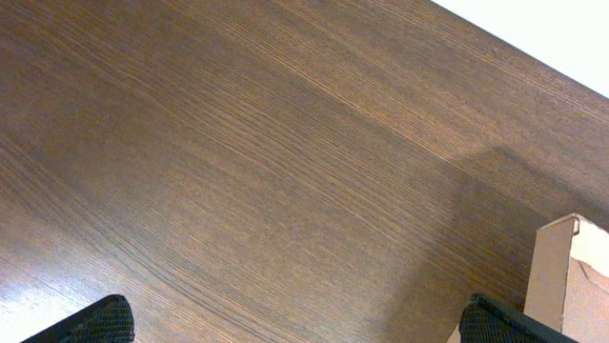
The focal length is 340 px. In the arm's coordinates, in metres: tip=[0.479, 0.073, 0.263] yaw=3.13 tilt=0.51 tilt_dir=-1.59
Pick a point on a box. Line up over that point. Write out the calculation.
Box: at (586, 284)
Where the gripper would land: (302, 234)
Offset right in the image ≈ 0.268 m
Offset up in the image ≈ -0.042 m
Image right, in the arm's axes = (cos(yaw), sin(yaw)) = (cos(3.13), sin(3.13)) = (-1.000, 0.012)
Image up, in the arm's axes = (-sin(yaw), cos(yaw)) = (-0.012, -1.000)
Move = offset right · image right + offset up · image up = 0.268 · (-1.000, 0.012) + (-0.042) · (-0.012, -1.000) = (-0.267, 0.045) m
New position = tip + move = (0.479, 0.073) + (-0.267, 0.045) = (0.212, 0.118) m
Length of the move = √((-0.267)² + 0.045²) = 0.271 m
Lined up before moving (within 0.02 m)? 0.271 ≥ 0.02, so no
